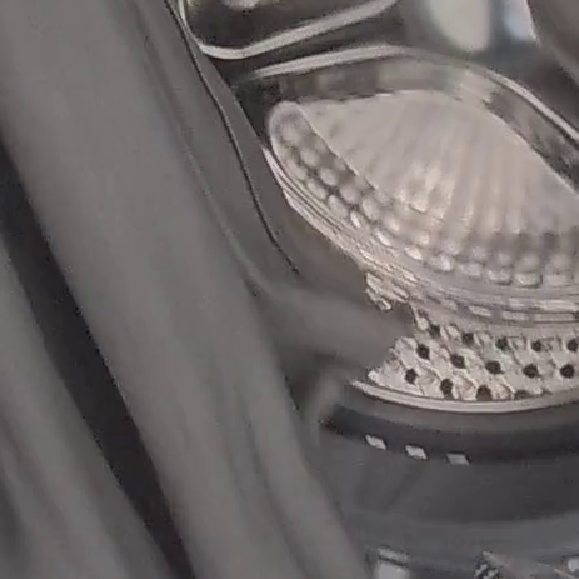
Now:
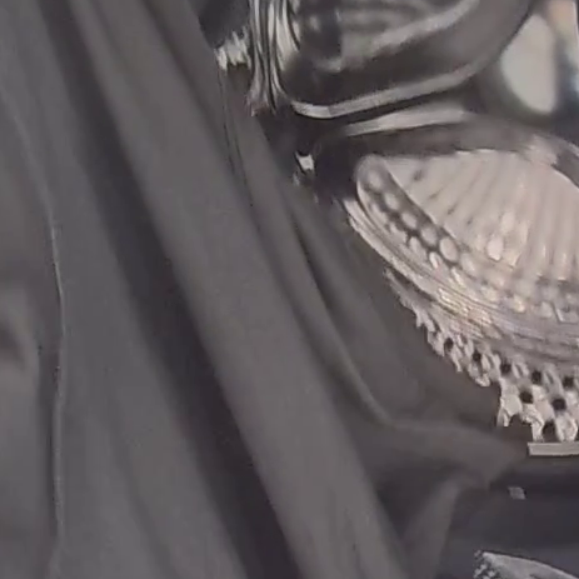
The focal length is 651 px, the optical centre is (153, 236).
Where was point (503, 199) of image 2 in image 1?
[429, 148]
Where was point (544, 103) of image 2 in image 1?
[475, 40]
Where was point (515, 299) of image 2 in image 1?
[441, 258]
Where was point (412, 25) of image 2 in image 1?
out of view
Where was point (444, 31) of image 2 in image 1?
out of view
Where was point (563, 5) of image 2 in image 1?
out of view
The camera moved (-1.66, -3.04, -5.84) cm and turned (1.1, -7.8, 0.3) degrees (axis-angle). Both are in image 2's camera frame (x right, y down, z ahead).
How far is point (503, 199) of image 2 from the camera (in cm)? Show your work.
Match in image 1: (429, 148)
Lens distortion: too large to triangulate
Depth by eye ≈ 49.4 cm
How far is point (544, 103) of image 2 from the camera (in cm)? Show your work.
Match in image 1: (475, 40)
Lens distortion: too large to triangulate
Depth by eye ≈ 42.2 cm
